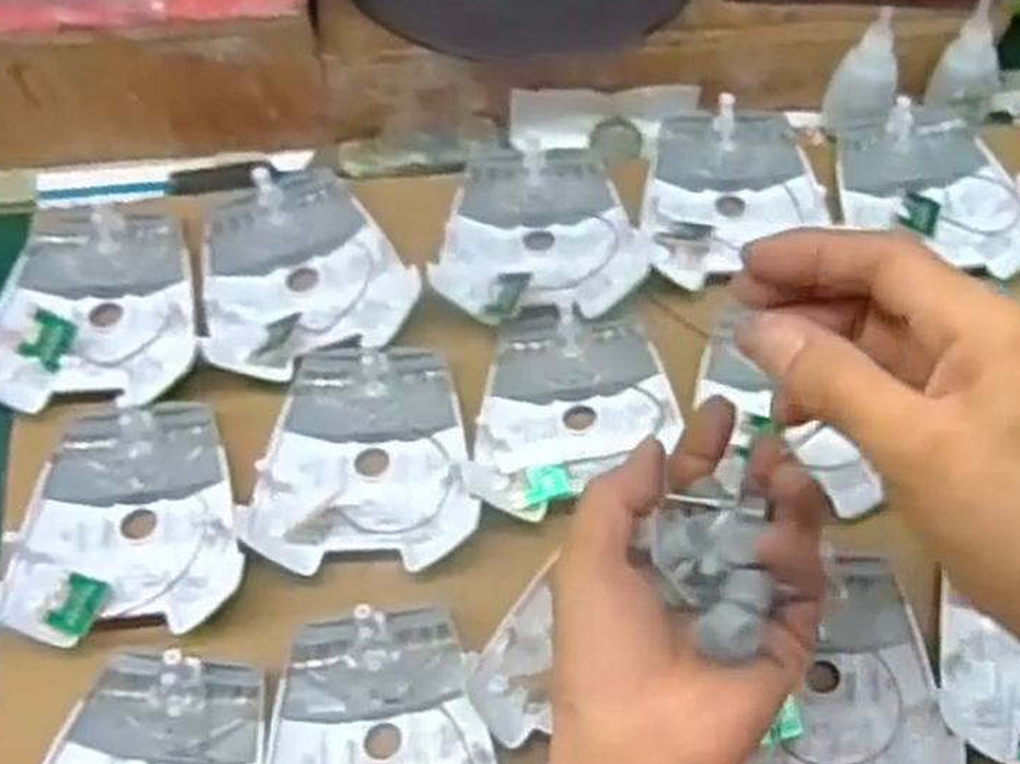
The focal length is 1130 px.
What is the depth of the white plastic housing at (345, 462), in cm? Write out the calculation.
Opposite edges: (237, 513), (480, 513)
Real span ≈ 11.1 cm
Span in the image = 480 - 237 = 243 px
Depth = focal length * real span / span in the image = 1130 * 11.1 / 243 = 51.6 cm
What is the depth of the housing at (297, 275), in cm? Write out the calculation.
Opposite edges: (201, 275), (420, 275)
Real span ≈ 10.6 cm
Span in the image = 420 - 201 = 219 px
Depth = focal length * real span / span in the image = 1130 * 10.6 / 219 = 54.7 cm
